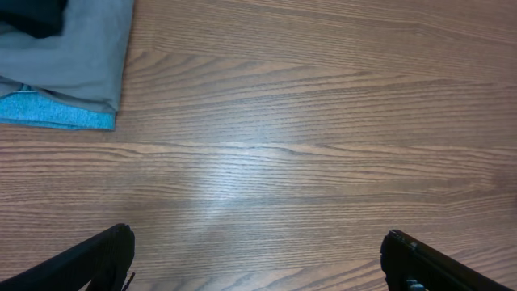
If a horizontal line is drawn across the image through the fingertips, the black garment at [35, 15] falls above it.
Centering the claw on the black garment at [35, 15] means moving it 196 mm left and 74 mm up.
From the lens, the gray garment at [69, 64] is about 256 mm away.
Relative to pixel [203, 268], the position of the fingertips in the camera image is higher.
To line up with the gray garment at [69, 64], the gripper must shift left.
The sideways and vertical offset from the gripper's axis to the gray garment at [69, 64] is 188 mm left and 32 mm up.
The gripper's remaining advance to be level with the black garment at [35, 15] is 184 mm.
